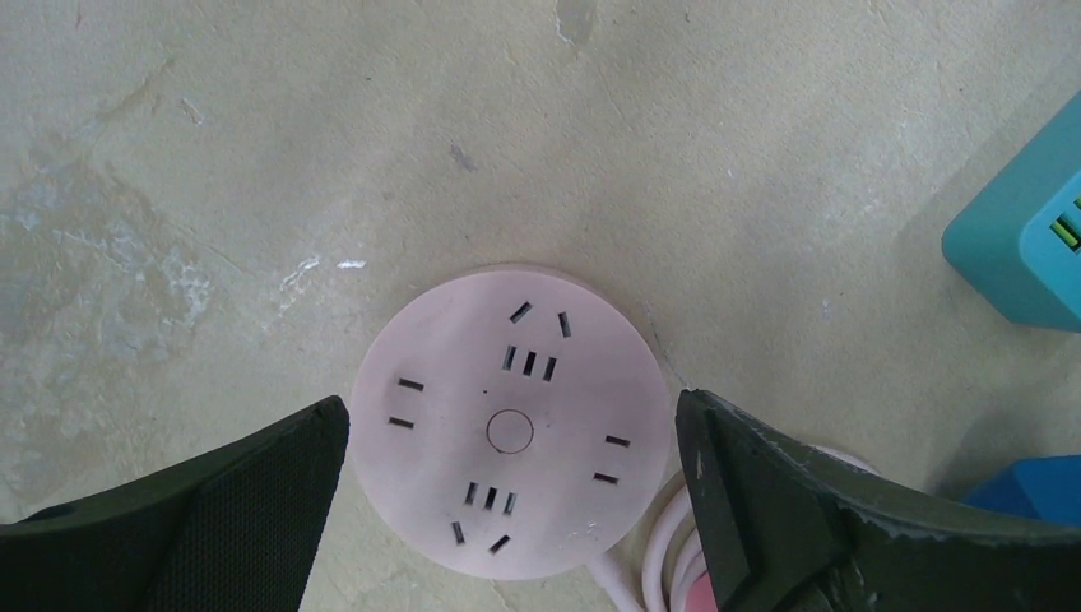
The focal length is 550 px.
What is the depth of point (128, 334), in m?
0.193
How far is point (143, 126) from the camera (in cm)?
18.3
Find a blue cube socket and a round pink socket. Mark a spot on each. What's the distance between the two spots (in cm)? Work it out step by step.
Blue cube socket: at (1011, 239), depth: about 16.3 cm
Round pink socket: at (511, 402), depth: about 16.7 cm
Difference across the image: about 15.8 cm
Depth difference = 16.7 - 16.3 = 0.4 cm
Distance = sqrt(difference across the image^2 + depth difference^2) = sqrt(15.8^2 + 0.4^2) = 15.8 cm
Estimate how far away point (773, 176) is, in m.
0.187
